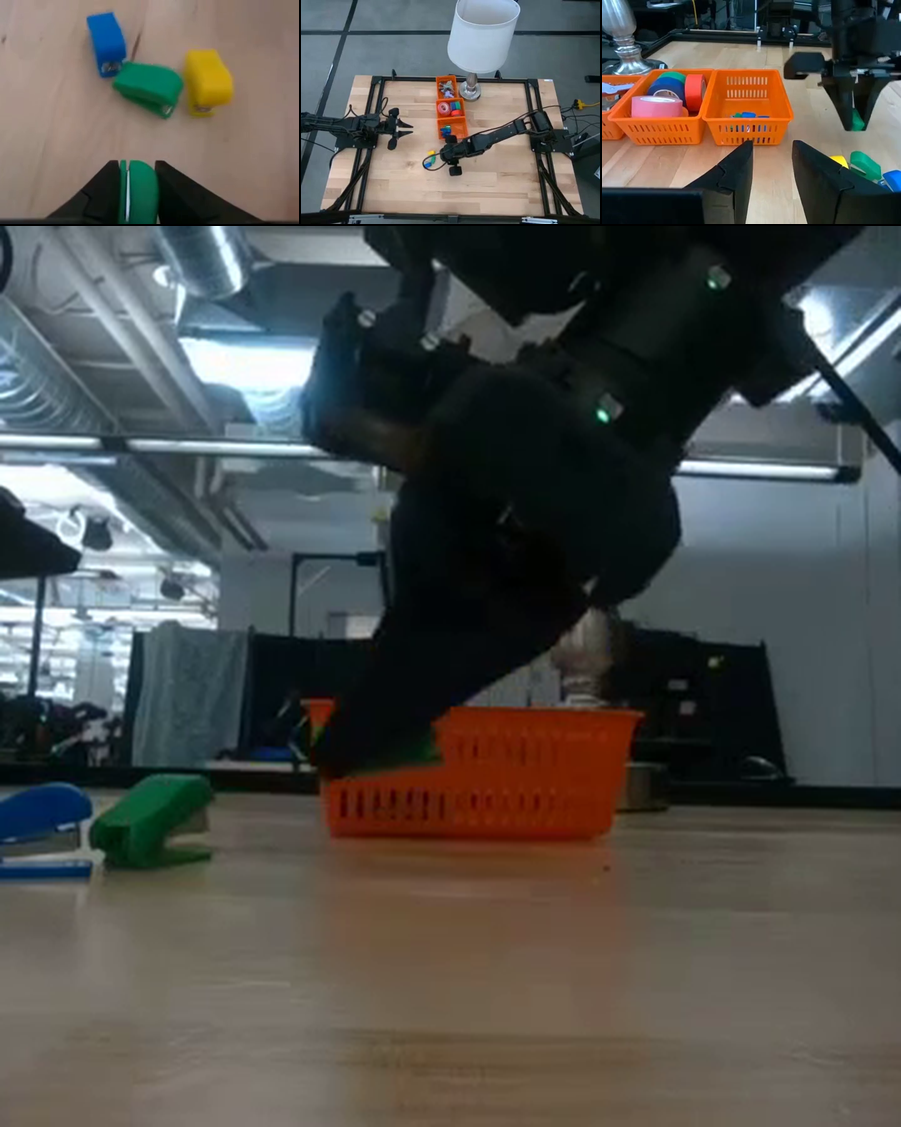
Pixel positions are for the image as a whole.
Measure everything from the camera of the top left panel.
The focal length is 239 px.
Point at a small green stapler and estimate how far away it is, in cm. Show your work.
Position in the image: (138, 209)
Opposite edges: (119, 211), (157, 213)
Size in the image = √((157 − 119)² + (213 − 211)²) = 38 px
True size ≈ 1.4 cm
Depth = focal length × true size / size in the image = 239 × 1.4 / 38 = 8.8 cm
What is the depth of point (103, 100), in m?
0.148
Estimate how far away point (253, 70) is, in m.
0.155
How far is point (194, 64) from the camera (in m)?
0.136
